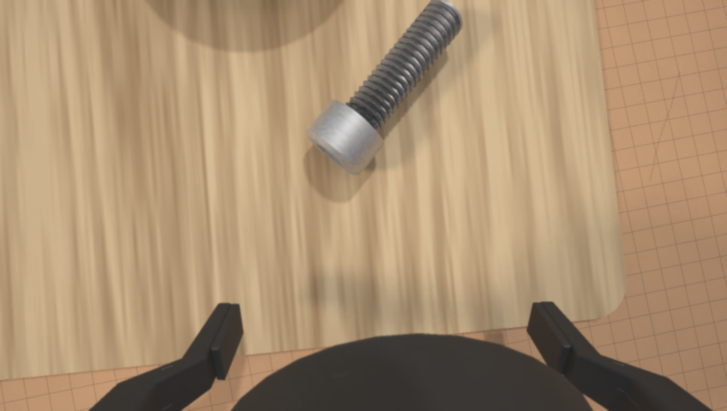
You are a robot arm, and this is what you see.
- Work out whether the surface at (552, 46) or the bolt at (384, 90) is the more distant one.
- The surface at (552, 46).
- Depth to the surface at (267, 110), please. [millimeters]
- 148 mm.
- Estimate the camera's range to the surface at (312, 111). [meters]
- 0.148 m.
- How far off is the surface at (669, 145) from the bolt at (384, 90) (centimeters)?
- 12.3 cm.
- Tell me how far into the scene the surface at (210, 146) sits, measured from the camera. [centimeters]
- 14.6 cm.
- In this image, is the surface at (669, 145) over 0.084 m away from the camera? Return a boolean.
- True
